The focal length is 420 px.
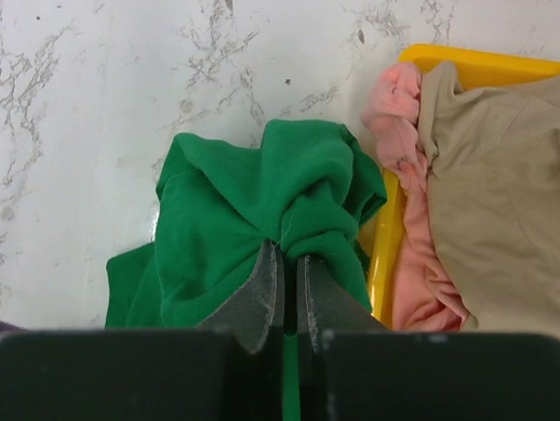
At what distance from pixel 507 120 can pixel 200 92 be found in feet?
0.853

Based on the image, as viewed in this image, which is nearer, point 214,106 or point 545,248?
point 545,248

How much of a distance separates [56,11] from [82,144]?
133mm

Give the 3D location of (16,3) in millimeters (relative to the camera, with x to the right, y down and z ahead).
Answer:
(-253, -199, 406)

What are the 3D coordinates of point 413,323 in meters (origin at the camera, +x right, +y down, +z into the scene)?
(0.108, 0.090, 0.338)

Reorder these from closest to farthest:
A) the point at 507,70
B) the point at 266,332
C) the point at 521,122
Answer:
1. the point at 266,332
2. the point at 521,122
3. the point at 507,70

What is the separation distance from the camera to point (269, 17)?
388 millimetres

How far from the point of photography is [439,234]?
343 mm

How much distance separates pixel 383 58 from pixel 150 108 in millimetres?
220

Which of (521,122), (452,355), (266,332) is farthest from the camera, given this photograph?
(521,122)

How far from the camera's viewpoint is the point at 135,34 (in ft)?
1.301

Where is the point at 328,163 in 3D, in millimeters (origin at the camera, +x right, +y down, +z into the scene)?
(18, -17, 152)

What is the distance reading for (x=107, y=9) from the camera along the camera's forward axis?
39.9 centimetres

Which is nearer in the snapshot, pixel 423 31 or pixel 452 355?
pixel 452 355

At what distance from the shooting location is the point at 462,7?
1.232 feet

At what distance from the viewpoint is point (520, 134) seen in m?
0.281

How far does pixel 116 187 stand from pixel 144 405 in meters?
0.389

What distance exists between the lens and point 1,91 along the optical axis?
15.90 inches

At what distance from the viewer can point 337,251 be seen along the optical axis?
13.0 centimetres

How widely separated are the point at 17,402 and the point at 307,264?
8.9cm

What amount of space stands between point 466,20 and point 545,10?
0.074 m

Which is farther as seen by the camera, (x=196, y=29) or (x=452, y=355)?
(x=196, y=29)

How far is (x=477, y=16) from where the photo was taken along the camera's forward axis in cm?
37.4
